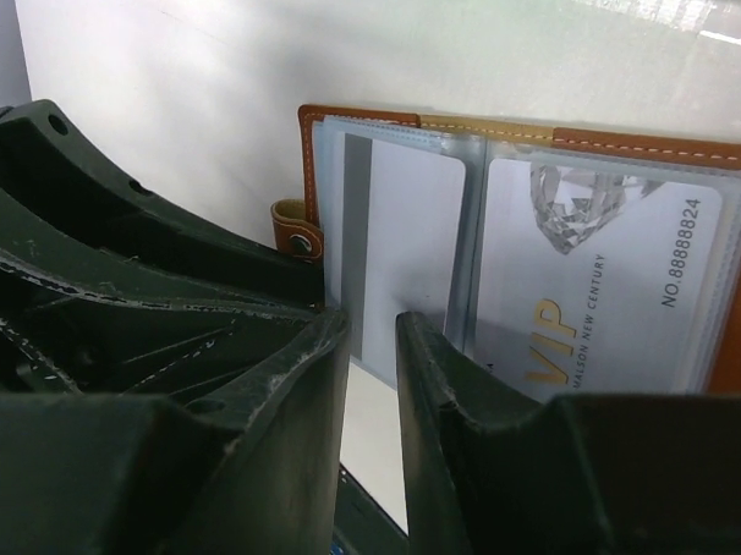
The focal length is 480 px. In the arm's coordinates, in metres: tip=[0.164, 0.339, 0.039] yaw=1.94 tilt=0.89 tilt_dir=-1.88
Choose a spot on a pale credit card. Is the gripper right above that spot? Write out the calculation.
Pale credit card: pixel (596, 256)
Going straight down, the gripper lands at: (404, 301)
Error right in the picture ≈ 0.057 m
Error up in the picture ≈ 0.029 m
Picture right, in the arm's axes = (cos(yaw), sin(yaw)) = (cos(1.94), sin(1.94)) = (-0.361, 0.933)
Picture up, in the arm's axes = (-sin(yaw), cos(yaw)) = (-0.933, -0.361)
Move = error right * picture right + error up * picture up = 0.057 * (-0.361, 0.933) + 0.029 * (-0.933, -0.361) = (-0.048, 0.043) m
Target = tip + move = (0.164, 0.339) + (-0.048, 0.043) = (0.116, 0.382) m
Length of the move = sqrt((-0.048)^2 + 0.043^2) = 0.064 m
Lined up (within 0.02 m)? 0.064 >= 0.02, so no
